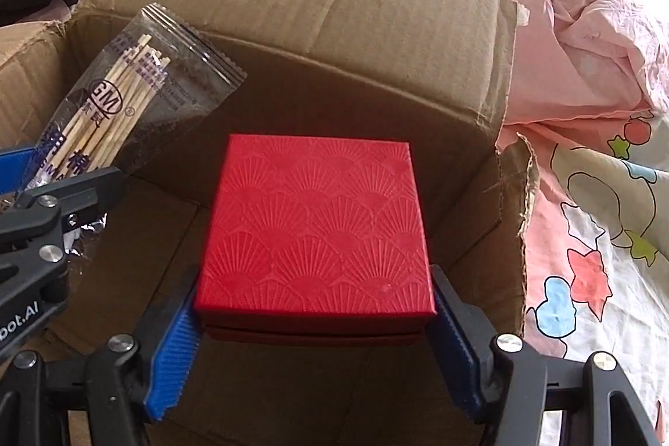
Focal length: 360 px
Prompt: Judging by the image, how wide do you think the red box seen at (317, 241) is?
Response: 6.5 cm

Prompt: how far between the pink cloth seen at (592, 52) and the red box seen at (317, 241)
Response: 42.3 cm

